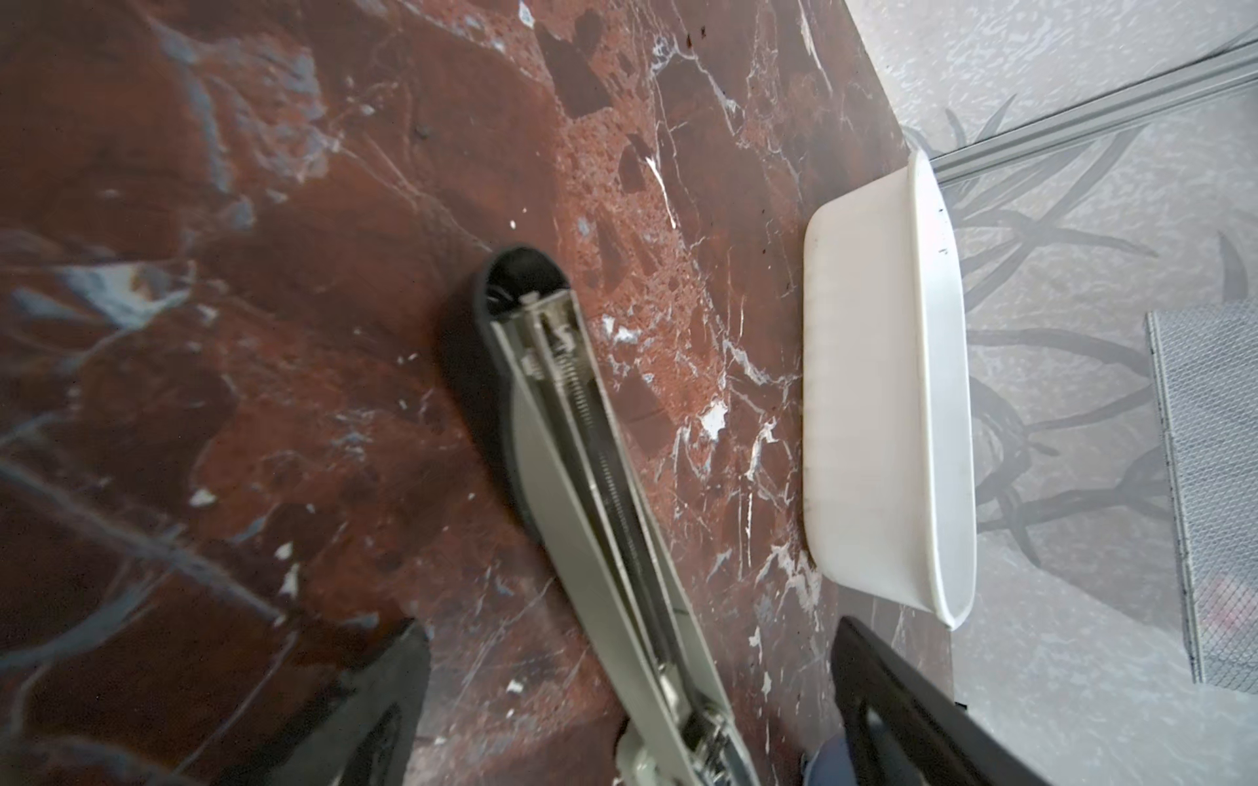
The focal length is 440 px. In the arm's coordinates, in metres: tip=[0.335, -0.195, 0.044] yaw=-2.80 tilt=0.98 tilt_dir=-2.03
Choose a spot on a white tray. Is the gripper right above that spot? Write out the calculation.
White tray: pixel (885, 408)
Where the gripper would land: (523, 608)
Error right in the image ≈ 0.174 m
Error up in the image ≈ 0.060 m
Image right, in the arm's axes = (cos(yaw), sin(yaw)) = (cos(-2.80), sin(-2.80)) = (-0.942, -0.335)
Image up, in the arm's axes = (-sin(yaw), cos(yaw)) = (0.335, -0.942)
Move = error right * image right + error up * image up = 0.174 * (-0.942, -0.335) + 0.060 * (0.335, -0.942) = (-0.144, -0.115) m
Goal = tip + move = (0.335, -0.195) + (-0.144, -0.115) = (0.191, -0.310) m
Distance to move = sqrt((-0.144)^2 + (-0.115)^2) = 0.184 m
Lined up (within 0.02 m)? 0.184 >= 0.02, so no
